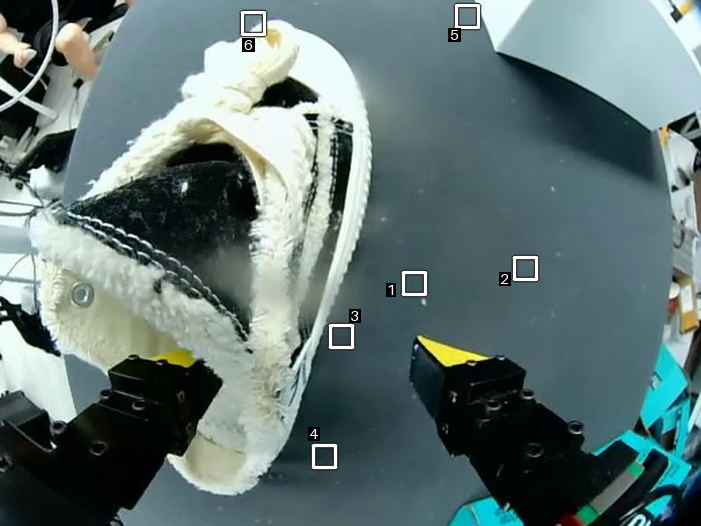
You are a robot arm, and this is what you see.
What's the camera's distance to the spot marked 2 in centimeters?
16.7

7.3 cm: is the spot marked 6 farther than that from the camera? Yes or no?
yes

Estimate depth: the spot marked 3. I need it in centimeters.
16.1

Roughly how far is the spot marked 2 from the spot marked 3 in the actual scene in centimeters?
12.9

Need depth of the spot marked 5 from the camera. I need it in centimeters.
16.1

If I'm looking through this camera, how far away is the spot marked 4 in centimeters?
16.3

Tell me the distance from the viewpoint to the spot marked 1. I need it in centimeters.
16.3

